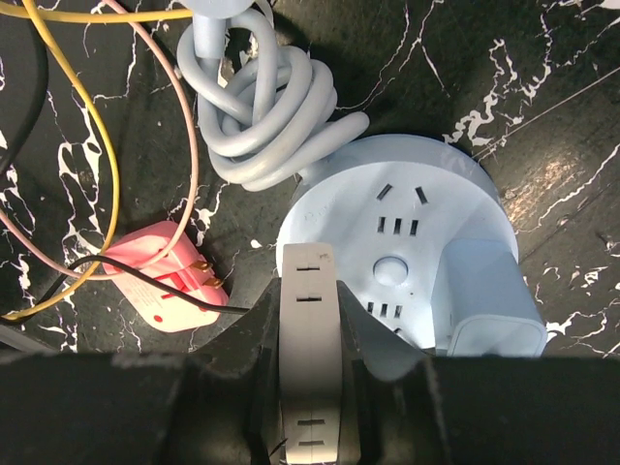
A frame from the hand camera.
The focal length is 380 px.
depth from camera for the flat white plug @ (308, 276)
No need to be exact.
12 cm.
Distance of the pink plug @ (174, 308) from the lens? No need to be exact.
22 cm.
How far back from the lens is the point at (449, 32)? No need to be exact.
14 cm.
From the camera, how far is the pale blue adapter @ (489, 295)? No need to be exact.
12 cm.
